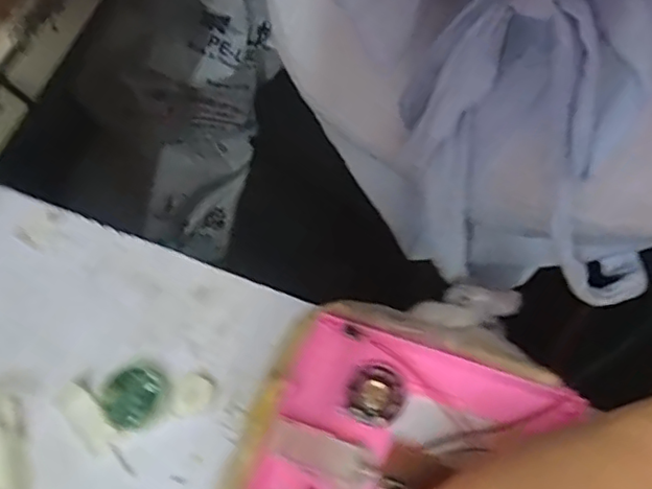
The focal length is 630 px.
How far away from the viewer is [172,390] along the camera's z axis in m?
0.341

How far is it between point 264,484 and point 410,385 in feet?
0.270

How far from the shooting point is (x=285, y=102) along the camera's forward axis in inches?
20.36

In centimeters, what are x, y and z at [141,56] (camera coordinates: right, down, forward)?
(-23.8, -24.2, 80.7)

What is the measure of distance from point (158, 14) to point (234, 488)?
2.210 ft

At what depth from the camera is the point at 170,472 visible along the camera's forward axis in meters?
0.329

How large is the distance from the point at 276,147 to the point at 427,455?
0.301 metres

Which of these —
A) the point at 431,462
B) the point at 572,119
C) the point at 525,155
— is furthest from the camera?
the point at 431,462

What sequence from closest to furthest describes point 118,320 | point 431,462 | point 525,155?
1. point 525,155
2. point 431,462
3. point 118,320

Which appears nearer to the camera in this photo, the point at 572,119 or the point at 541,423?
the point at 572,119

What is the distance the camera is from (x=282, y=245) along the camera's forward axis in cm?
51.4

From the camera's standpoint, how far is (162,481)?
32.8cm

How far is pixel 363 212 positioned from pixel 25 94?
27.3 centimetres

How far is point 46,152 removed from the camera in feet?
2.479

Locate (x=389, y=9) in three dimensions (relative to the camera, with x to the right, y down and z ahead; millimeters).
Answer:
(23, -86, 228)

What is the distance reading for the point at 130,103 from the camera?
0.809m

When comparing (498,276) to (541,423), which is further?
(498,276)

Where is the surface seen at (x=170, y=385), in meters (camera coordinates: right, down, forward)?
(-0.085, 0.077, 0.343)

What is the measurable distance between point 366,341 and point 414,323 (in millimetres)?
26

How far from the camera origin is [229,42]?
83.6cm

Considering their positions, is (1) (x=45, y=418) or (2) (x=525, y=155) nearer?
(2) (x=525, y=155)

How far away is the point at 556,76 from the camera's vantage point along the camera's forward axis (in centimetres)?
22.7

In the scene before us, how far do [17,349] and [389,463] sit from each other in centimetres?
21.7
